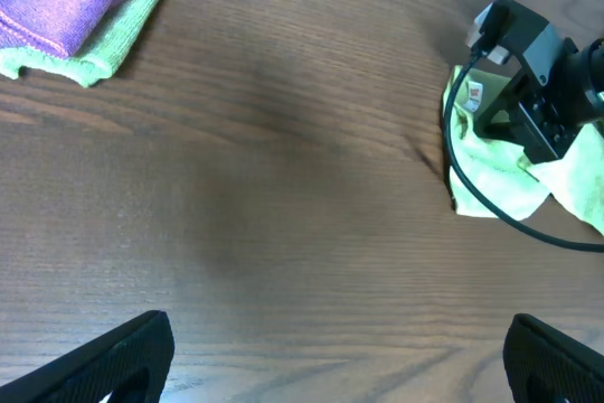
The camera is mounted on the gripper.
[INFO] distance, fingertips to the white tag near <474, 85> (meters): 0.385
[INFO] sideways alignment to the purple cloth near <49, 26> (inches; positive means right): -7.0
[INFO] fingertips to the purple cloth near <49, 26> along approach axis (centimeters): 17.7
